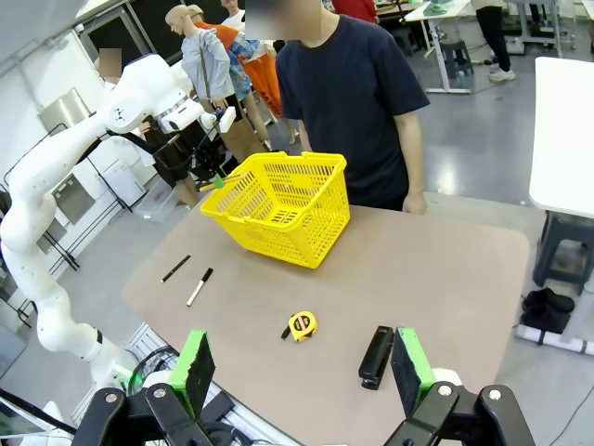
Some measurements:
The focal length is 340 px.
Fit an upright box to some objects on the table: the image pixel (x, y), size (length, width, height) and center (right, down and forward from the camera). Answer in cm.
black stapler: [373, 364], [11.7, 3.8, 4.0], [15.1, 24.8, 57.4] cm

